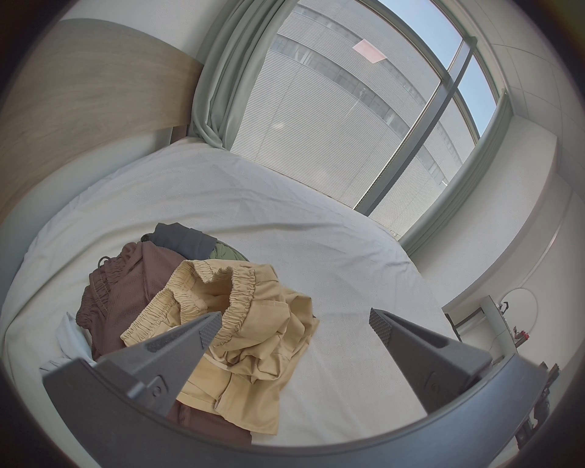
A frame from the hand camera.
For my depth test, please say which of the surface at (350, 372) and the surface at (354, 169) is the farther object.
Answer: surface at (354, 169)
Does the surface at (429, 221) lie farther from the camera than the surface at (336, 95)? (yes/no)
Answer: Yes
Which one is closer up, the surface at (215, 115) or the surface at (306, 359)?
Answer: surface at (306, 359)
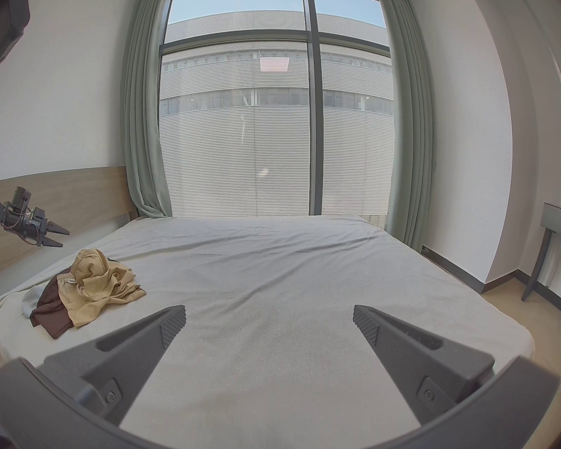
Does the surface at (165, 234) lie farther from the camera than the surface at (227, 179)? (yes/no)
Answer: No
